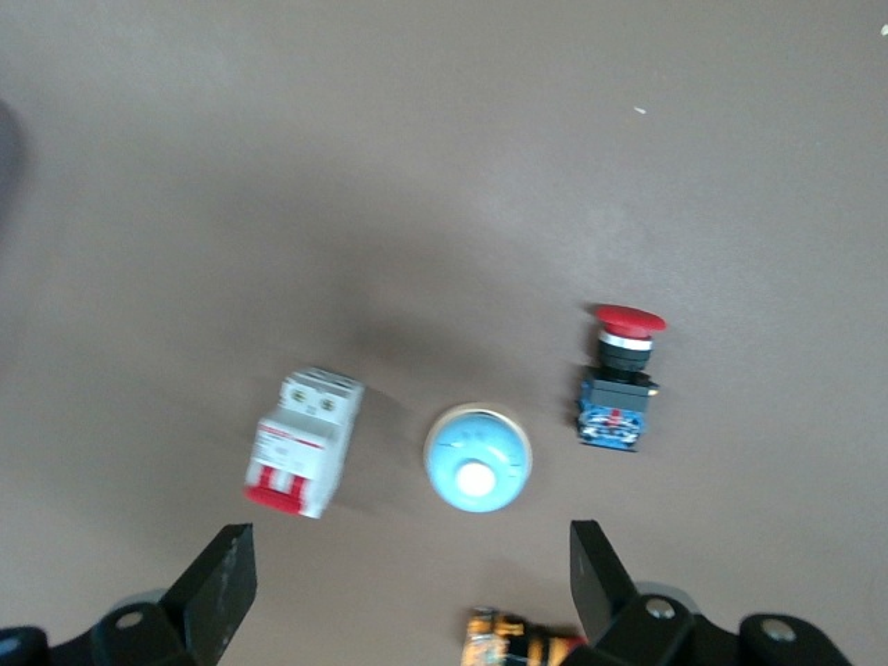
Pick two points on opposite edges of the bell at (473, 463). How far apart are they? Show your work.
Physical size ≈ 6.0 cm
Edges: (453, 505), (499, 413)
Apparent size = √((499 - 453)² + (505 - 413)²) = 103 px
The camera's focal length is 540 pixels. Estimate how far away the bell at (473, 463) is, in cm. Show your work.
Depth = focal length · physical size / apparent size = 540 · 6.0 / 103 = 31.5 cm
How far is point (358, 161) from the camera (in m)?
0.317
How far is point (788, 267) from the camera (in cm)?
30.4
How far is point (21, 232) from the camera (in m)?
0.343
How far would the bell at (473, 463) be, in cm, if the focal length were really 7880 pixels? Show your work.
Depth = focal length · physical size / apparent size = 7880 · 6.0 / 103 = 459.0 cm
